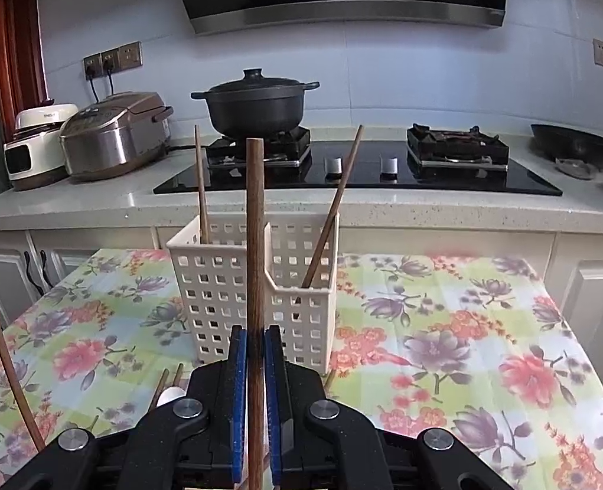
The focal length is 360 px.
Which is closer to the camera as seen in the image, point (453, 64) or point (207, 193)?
point (207, 193)

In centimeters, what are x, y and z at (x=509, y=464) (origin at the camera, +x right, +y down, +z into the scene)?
(18.7, 18.5, 23.5)

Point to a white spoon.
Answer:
(170,395)

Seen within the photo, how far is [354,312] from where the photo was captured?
0.46 m

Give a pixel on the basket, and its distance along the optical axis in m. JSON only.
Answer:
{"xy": [228, 296], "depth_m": 0.328}

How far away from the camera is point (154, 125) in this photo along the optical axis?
0.93 metres

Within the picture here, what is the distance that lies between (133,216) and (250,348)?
58.0 cm

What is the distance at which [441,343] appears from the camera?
1.285 feet

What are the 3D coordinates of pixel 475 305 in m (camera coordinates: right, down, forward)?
(0.238, 0.080, 0.452)

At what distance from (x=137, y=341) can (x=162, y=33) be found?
104.2cm

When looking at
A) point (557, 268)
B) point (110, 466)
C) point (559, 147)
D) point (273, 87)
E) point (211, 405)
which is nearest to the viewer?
point (110, 466)

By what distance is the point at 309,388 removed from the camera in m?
0.09

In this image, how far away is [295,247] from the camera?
38.2 centimetres

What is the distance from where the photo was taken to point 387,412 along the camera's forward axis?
0.31 m

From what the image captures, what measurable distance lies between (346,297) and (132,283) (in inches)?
13.45

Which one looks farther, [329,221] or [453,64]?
[453,64]

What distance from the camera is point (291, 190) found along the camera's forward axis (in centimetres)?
62.3

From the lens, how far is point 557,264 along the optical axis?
1.850 ft

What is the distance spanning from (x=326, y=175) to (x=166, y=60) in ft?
2.53

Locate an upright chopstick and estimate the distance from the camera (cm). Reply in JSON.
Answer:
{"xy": [255, 225], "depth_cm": 11.5}
